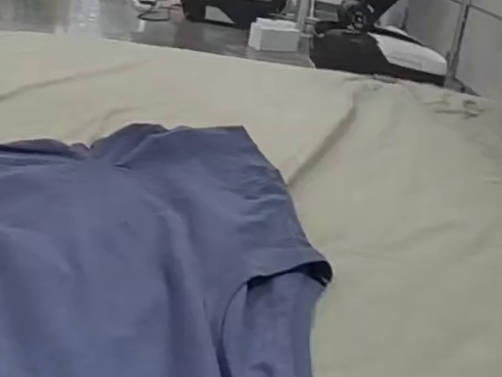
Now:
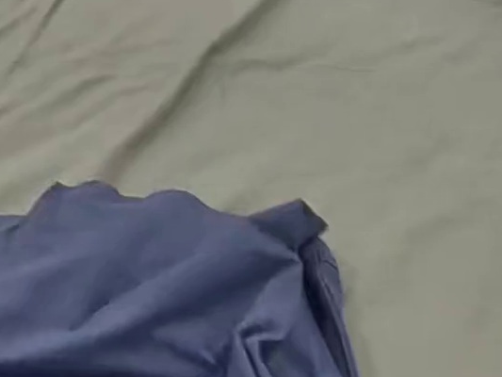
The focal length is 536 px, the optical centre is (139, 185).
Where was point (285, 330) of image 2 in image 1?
out of view
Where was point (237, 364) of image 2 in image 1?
out of view
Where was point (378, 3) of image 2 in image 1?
[397, 184]
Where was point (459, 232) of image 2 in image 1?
out of view
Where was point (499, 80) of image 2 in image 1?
out of view
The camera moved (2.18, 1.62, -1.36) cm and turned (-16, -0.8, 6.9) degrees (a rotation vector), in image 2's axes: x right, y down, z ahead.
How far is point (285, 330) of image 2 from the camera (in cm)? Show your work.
Match in image 1: out of view, so can't triangulate
Estimated depth ~ 26.2 cm
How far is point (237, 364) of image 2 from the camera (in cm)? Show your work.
Match in image 1: out of view, so can't triangulate
Estimated depth ~ 25.2 cm
